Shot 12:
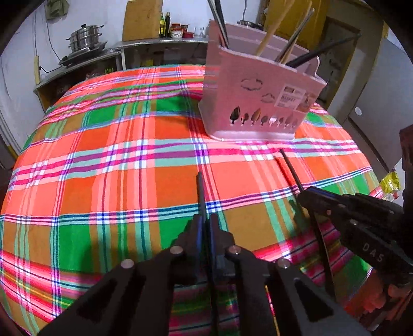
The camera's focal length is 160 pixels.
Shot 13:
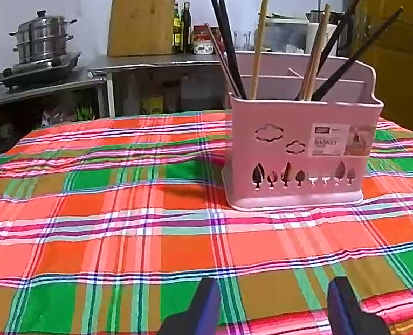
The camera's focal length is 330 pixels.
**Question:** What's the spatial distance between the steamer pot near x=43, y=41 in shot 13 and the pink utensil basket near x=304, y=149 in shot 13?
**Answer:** I'd say 131.5 centimetres.

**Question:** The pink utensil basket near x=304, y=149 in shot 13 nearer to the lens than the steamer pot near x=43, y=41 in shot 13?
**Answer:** yes

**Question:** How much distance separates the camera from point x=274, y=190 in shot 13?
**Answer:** It's roughly 31.7 centimetres from the lens.

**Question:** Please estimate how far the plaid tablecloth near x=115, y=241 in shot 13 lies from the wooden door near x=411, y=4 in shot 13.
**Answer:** Looks like 185.1 centimetres.

